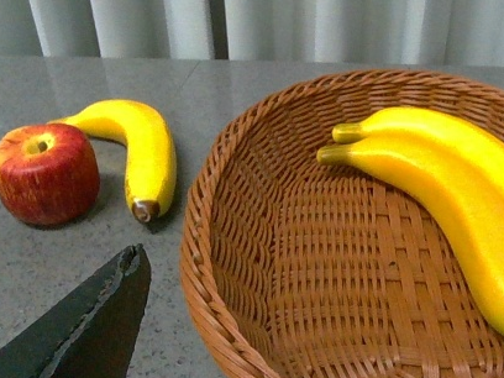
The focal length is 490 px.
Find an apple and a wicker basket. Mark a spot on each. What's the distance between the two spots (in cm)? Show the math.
Apple: at (41, 163), depth ≈ 33.1 cm
Wicker basket: at (330, 302), depth ≈ 28.0 cm
Offset across the image ≈ 20.6 cm
Depth offset = 33.1 − 28.0 = 5.1 cm
Distance = √(offset across the image² + depth offset²) = √(20.6² + 5.1²) = 21.2 cm
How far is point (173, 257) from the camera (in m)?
0.324
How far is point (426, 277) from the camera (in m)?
0.295
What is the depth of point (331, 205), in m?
0.358
